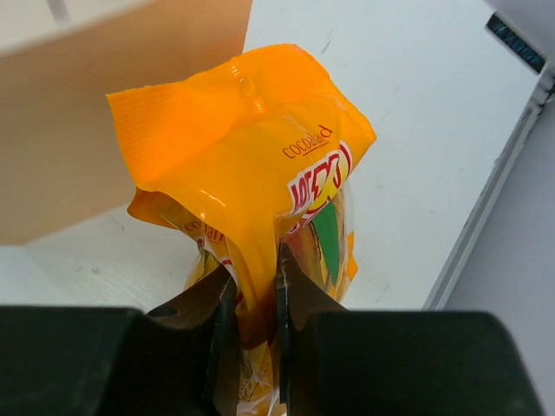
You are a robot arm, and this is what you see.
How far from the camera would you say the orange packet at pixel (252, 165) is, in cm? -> 11.6 cm
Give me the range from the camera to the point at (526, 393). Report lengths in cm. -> 2.9 cm
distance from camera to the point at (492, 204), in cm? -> 46.5 cm
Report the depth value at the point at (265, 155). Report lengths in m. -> 0.121 m
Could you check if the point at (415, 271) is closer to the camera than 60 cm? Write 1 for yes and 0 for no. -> 1
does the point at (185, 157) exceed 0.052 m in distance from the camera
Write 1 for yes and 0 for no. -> 1
